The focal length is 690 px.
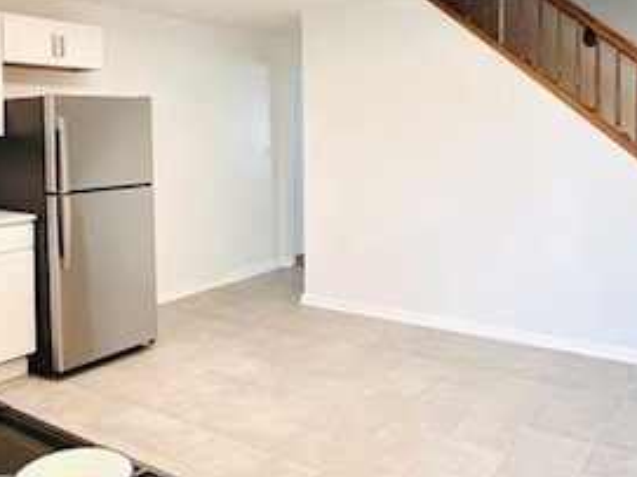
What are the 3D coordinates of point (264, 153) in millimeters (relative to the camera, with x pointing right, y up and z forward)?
(-523, 808, 6466)

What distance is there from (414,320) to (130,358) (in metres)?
2.02

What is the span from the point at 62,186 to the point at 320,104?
7.17ft

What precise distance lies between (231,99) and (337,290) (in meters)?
1.97

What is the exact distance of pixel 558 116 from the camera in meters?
4.32

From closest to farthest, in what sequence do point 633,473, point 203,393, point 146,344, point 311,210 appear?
1. point 633,473
2. point 203,393
3. point 146,344
4. point 311,210

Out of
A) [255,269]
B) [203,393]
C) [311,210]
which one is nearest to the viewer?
[203,393]

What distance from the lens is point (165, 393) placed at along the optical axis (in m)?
3.66

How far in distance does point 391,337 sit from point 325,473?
1915 mm

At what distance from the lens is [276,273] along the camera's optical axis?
257 inches

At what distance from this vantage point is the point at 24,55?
3.98 m

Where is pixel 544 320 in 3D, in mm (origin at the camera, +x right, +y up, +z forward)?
(1449, -524, 4544)

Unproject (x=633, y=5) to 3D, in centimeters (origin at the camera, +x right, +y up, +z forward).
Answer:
(240, 179, 532)

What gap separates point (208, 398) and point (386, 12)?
2.92m

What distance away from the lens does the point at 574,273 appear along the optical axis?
4406 mm

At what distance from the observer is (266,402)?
3564 mm

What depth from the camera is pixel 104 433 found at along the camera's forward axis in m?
3.18

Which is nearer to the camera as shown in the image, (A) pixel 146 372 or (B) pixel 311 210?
(A) pixel 146 372

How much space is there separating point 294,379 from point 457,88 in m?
2.23

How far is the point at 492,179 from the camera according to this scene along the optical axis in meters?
4.61

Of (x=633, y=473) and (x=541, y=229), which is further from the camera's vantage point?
(x=541, y=229)

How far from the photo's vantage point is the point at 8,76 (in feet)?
13.9

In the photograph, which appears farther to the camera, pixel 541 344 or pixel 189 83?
pixel 189 83
